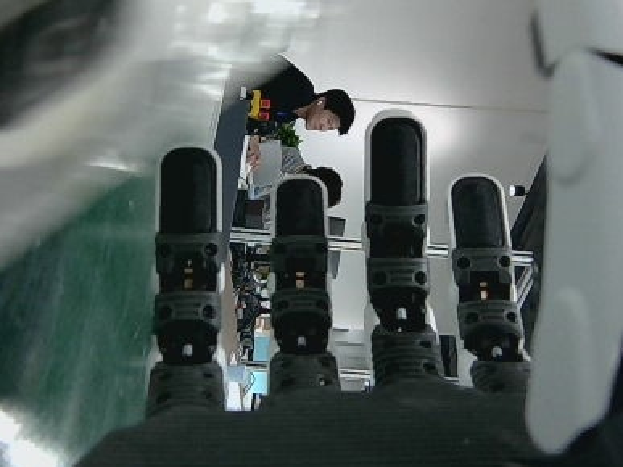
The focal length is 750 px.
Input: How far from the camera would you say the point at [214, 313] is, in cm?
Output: 20.7 cm
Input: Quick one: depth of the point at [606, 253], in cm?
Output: 9.3 cm
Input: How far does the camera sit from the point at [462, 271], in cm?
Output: 21.4 cm
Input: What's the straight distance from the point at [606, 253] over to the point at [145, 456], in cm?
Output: 6.6 cm
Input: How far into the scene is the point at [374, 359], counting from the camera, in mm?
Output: 197 mm
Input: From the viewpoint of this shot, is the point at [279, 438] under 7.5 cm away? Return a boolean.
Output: false
